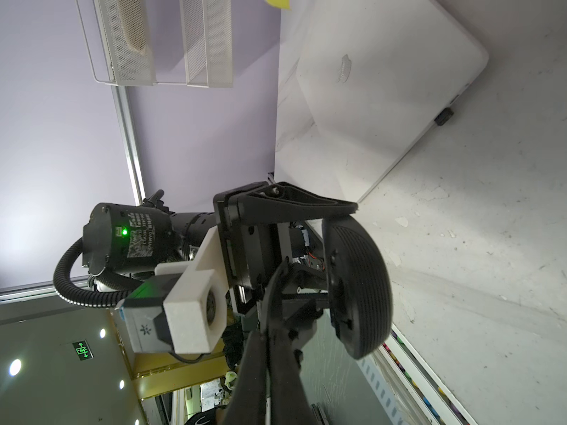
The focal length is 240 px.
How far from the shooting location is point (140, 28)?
0.423m

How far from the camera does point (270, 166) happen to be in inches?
30.02

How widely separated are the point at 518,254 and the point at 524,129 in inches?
3.38

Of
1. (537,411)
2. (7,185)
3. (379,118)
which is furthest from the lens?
(7,185)

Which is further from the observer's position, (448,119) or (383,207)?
(383,207)

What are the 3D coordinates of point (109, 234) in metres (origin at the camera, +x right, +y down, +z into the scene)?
(-0.135, 0.016, 0.175)

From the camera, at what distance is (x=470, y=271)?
22.9 cm

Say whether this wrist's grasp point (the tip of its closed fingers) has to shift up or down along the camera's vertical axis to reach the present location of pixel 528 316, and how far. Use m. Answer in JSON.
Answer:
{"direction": "down", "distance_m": 0.024}

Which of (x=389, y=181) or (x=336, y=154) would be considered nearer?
(x=389, y=181)

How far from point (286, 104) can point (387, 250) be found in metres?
0.420

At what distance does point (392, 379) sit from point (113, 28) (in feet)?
2.270

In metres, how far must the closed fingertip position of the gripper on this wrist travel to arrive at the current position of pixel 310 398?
0.667

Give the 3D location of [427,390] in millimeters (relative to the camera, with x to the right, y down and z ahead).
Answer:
(164, 191, 292)

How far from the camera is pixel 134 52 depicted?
433 mm

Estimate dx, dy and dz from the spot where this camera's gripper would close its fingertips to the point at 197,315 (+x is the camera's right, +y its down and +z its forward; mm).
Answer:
(-36, -1, 21)

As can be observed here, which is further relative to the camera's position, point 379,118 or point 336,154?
point 336,154

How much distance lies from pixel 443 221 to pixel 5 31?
32.37 inches

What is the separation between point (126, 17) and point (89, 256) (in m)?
0.434

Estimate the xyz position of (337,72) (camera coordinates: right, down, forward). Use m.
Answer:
(0.080, -0.196, 0.361)

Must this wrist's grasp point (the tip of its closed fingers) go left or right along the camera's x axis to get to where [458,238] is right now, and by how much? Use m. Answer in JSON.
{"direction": "right", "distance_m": 0.168}

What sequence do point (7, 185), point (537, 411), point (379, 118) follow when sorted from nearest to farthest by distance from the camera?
point (537, 411)
point (379, 118)
point (7, 185)

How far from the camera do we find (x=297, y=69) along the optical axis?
48.1 cm

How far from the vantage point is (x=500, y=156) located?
0.649ft

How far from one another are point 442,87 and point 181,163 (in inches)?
24.54

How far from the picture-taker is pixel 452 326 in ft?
0.825

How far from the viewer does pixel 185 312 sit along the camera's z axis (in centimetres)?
11.6

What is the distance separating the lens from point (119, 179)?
2.038 feet
